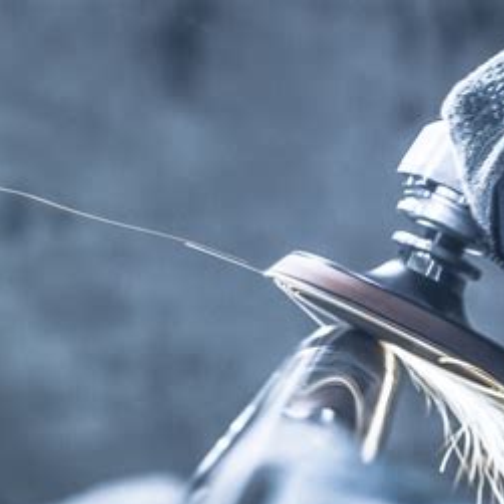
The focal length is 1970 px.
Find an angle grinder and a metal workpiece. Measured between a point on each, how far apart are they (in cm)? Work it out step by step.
Angle grinder: at (416, 278), depth ≈ 92.2 cm
Metal workpiece: at (320, 394), depth ≈ 79.2 cm
Gap across the image ≈ 6.3 cm
Depth gap = 92.2 − 79.2 = 13.0 cm
Straight-line distance = √(gap across the image² + depth gap²) = √(6.3² + 13.0²) = 14.4 cm
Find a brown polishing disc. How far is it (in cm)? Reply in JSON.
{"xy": [402, 322], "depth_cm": 88.0}
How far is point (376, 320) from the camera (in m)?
0.877
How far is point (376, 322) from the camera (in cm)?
87.7
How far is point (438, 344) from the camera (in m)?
0.882
